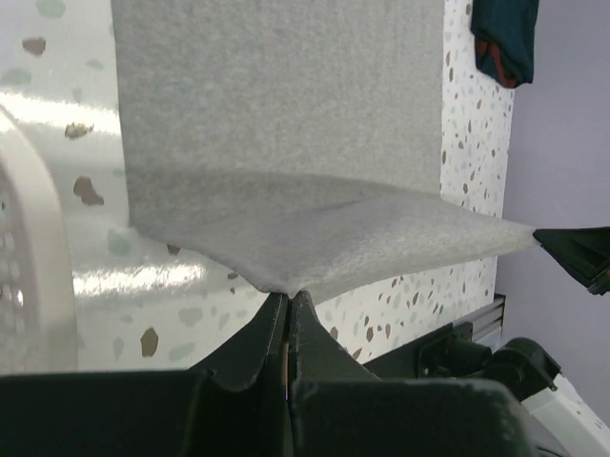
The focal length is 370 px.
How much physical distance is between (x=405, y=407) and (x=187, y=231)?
0.25 meters

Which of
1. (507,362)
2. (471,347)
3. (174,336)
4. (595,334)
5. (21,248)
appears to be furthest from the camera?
(595,334)

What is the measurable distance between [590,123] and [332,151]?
2.001ft

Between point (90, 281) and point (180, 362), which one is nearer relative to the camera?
point (90, 281)

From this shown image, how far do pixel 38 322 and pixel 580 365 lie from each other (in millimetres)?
891

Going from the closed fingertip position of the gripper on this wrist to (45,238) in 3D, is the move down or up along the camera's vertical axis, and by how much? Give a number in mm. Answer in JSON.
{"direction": "up", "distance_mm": 22}

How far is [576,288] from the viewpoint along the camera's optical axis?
722 millimetres

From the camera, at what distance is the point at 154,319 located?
0.841 ft

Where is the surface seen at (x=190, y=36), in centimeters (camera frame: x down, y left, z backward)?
(-13.3, 8.3, -25.2)

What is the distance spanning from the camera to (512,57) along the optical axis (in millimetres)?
631

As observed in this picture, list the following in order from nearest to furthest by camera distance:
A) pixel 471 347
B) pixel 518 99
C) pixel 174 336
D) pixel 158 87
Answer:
pixel 158 87 → pixel 174 336 → pixel 471 347 → pixel 518 99

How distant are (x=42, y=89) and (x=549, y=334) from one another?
0.90 metres

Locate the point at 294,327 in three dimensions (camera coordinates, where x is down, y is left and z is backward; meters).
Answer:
(0.026, 0.005, -0.099)

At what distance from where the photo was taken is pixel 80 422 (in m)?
0.03

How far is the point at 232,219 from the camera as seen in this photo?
0.29 m

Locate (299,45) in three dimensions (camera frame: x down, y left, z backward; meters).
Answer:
(-0.163, 0.010, -0.322)

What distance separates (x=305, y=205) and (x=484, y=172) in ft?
1.51

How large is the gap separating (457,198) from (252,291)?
1.366 ft

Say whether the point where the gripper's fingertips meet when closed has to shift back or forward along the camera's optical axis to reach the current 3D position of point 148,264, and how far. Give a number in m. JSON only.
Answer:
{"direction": "forward", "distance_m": 0.101}

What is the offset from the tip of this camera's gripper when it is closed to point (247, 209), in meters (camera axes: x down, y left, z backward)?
(-0.042, 0.044, -0.154)

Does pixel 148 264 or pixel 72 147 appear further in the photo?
pixel 148 264

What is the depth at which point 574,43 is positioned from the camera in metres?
0.70

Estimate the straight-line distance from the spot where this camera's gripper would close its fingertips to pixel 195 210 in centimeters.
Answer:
14.8

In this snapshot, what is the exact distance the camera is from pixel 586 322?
2.339 ft

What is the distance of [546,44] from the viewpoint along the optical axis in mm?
730

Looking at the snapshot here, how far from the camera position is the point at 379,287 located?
0.46m

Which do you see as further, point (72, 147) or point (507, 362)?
point (507, 362)
